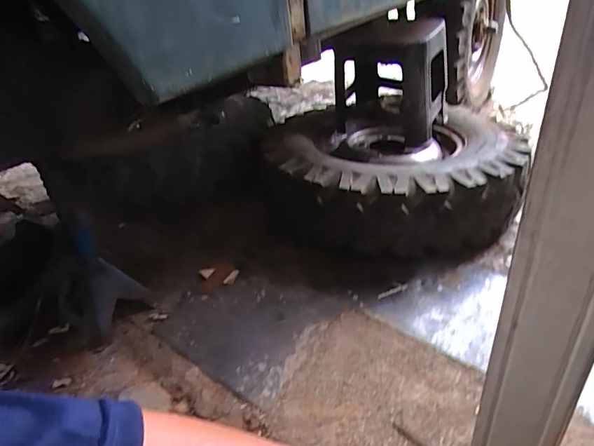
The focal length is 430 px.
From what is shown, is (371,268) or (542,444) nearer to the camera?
(542,444)

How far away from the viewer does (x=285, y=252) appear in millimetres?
1135

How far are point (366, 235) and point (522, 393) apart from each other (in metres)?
0.655

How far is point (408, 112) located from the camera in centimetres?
132.3

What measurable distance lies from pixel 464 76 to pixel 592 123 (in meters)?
1.508

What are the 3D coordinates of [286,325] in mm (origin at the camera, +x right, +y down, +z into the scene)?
(-22, 222, 932)

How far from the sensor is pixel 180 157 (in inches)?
48.99

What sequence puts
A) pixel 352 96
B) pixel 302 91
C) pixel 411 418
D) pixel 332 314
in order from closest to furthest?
1. pixel 411 418
2. pixel 332 314
3. pixel 352 96
4. pixel 302 91

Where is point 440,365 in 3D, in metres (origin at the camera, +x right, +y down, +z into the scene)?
(0.274, 0.271, 0.823)

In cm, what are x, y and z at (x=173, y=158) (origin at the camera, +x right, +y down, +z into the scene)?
(-35.4, -18.6, 123.3)

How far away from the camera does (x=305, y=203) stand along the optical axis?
1.136 metres

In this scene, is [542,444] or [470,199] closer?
[542,444]

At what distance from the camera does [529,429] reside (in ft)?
1.433

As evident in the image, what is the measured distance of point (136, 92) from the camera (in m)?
0.416

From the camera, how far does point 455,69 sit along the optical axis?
1538 millimetres

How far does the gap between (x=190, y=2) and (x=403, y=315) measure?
736 millimetres

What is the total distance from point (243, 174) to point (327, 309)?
0.504 metres

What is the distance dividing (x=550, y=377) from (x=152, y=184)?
3.701 feet

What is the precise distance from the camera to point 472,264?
1052 mm

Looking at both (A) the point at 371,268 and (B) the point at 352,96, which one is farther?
(B) the point at 352,96

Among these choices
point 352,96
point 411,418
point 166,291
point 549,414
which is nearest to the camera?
point 549,414

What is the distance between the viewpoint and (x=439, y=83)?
4.123 ft

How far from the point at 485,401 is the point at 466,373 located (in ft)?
1.253
